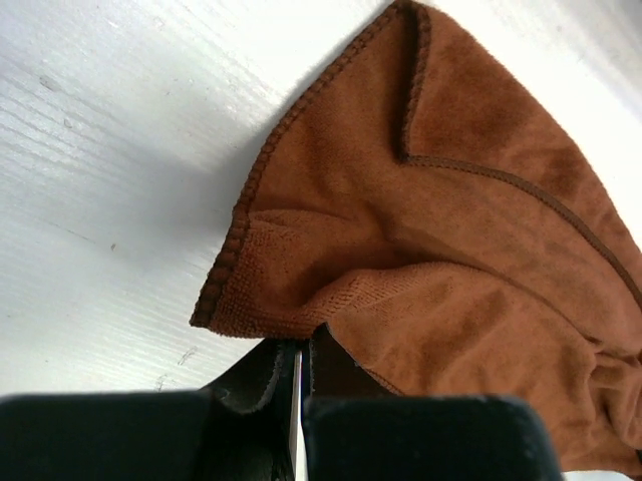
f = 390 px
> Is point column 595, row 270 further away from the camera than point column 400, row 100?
Yes.
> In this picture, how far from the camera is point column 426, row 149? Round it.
7 inches.
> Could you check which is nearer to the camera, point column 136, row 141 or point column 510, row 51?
Point column 136, row 141.
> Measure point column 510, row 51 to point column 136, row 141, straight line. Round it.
7 inches.
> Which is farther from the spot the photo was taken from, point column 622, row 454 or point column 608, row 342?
Point column 622, row 454.
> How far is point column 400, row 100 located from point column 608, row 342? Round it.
10 inches.
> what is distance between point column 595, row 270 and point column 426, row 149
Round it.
6 inches.
